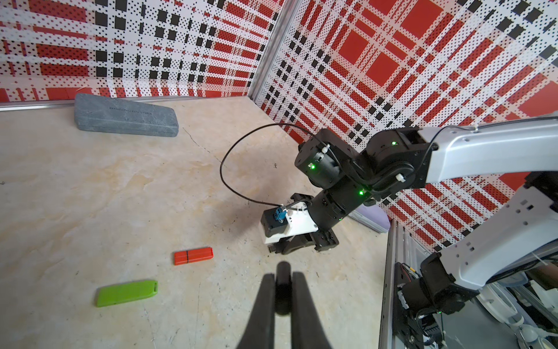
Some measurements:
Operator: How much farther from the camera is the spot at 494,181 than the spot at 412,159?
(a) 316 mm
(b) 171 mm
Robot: a
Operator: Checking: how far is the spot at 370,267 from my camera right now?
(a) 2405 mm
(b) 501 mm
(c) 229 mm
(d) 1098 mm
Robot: b
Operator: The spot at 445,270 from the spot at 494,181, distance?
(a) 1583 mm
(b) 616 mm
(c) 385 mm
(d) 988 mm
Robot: c
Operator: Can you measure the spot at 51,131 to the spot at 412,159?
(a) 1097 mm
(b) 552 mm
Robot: b
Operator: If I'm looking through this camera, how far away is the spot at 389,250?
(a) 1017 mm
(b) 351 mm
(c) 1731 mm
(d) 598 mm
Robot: d
